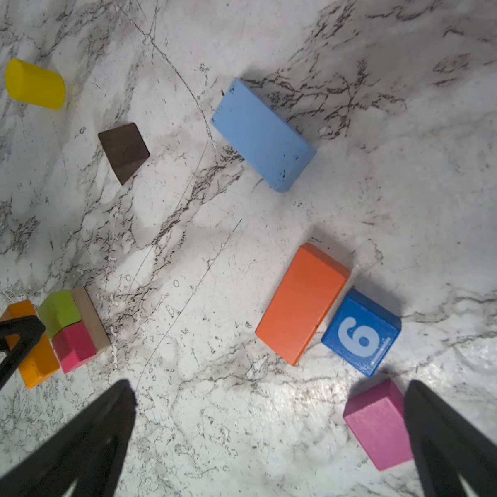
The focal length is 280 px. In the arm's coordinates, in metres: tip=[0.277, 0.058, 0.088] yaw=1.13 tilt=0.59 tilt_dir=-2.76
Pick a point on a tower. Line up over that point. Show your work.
Tower: pixel (69, 327)
Going straight down, the gripper lands at: (318, 330)
Offset right in the image ~ -0.208 m
Offset up in the image ~ -0.030 m
Image right, in the arm's axes = (cos(yaw), sin(yaw)) = (cos(1.13), sin(1.13)) = (0.427, 0.904)
Image up, in the arm's axes = (-sin(yaw), cos(yaw)) = (-0.904, 0.427)
Move = offset right * image right + offset up * image up = -0.208 * (0.427, 0.904) + (-0.030) * (-0.904, 0.427) = (-0.062, -0.201) m
Target = tip + move = (0.277, 0.058) + (-0.062, -0.201) = (0.215, -0.143) m
Distance to move = sqrt((-0.062)**2 + (-0.201)**2) = 0.210 m
Lined up before the move (within 0.02 m)? 0.210 >= 0.02, so no
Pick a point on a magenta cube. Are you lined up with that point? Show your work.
Magenta cube: pixel (374, 421)
Going straight down, the gripper lands at: (318, 330)
Offset right in the image ~ 0.030 m
Offset up in the image ~ -0.041 m
Image right, in the arm's axes = (cos(yaw), sin(yaw)) = (cos(1.13), sin(1.13)) = (0.427, 0.904)
Image up, in the arm's axes = (-sin(yaw), cos(yaw)) = (-0.904, 0.427)
Move = offset right * image right + offset up * image up = 0.030 * (0.427, 0.904) + (-0.041) * (-0.904, 0.427) = (0.050, 0.010) m
Target = tip + move = (0.277, 0.058) + (0.050, 0.010) = (0.327, 0.068) m
Distance to move = sqrt(0.050**2 + 0.010**2) = 0.051 m
Lined up (within 0.02 m)? 0.051 >= 0.02, so no
